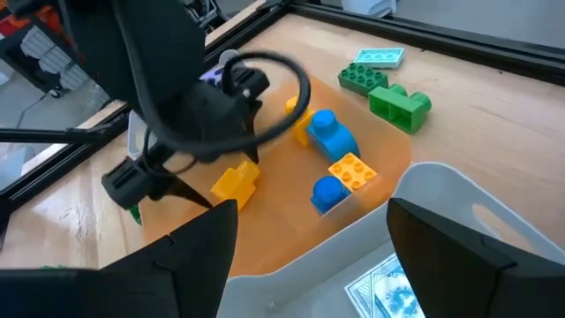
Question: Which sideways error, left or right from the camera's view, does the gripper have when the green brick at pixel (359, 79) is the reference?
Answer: Left

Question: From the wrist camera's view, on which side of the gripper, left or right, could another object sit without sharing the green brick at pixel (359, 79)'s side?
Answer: Left

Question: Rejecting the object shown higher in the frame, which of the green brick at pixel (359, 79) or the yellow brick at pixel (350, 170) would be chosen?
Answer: The yellow brick

